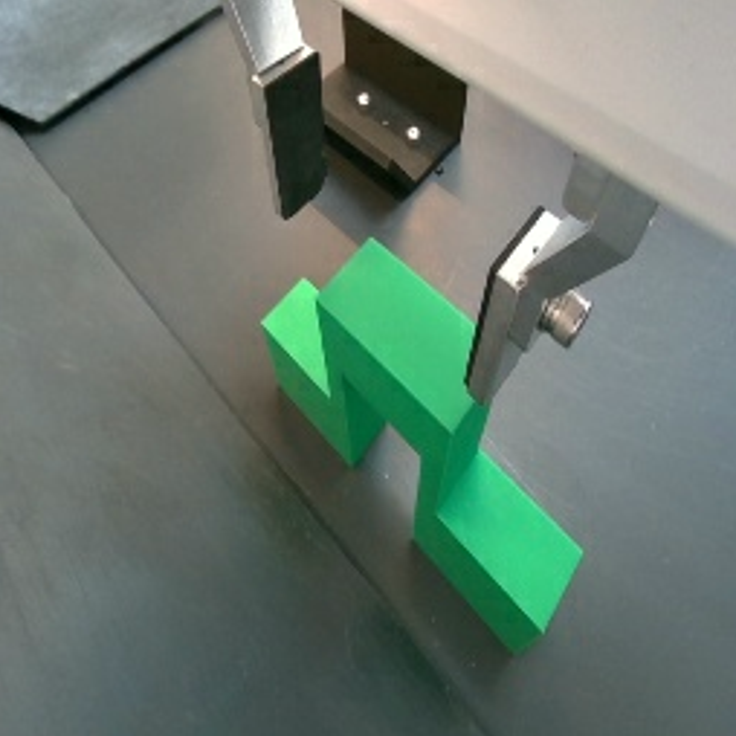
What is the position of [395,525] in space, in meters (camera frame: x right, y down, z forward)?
(0.014, 0.060, 0.228)

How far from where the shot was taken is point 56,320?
223 millimetres

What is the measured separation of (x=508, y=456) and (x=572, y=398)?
0.047 meters

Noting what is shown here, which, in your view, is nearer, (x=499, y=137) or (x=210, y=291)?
(x=210, y=291)

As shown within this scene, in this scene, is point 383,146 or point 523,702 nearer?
point 523,702

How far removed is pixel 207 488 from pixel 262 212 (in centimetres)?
17.7

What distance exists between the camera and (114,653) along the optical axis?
0.131m

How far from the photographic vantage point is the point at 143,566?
0.155 m

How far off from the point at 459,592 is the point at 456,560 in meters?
0.028

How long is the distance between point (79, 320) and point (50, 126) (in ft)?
0.757

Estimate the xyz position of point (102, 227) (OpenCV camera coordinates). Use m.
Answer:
(-0.193, -0.077, 0.323)

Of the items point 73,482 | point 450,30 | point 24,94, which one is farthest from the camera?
point 24,94

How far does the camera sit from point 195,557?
16.9 cm

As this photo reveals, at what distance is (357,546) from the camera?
0.225 meters

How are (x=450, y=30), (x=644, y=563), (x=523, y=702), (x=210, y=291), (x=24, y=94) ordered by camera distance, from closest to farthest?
(x=450, y=30)
(x=523, y=702)
(x=644, y=563)
(x=210, y=291)
(x=24, y=94)

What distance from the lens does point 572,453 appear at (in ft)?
0.790

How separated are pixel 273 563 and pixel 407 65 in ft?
0.931

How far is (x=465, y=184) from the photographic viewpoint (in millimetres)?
328

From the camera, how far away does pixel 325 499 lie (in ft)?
0.771

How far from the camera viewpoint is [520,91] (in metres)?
0.072

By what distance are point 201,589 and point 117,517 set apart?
37 mm

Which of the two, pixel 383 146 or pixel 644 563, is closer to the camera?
pixel 644 563

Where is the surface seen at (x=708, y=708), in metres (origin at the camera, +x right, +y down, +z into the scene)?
(0.143, 0.108, 0.192)
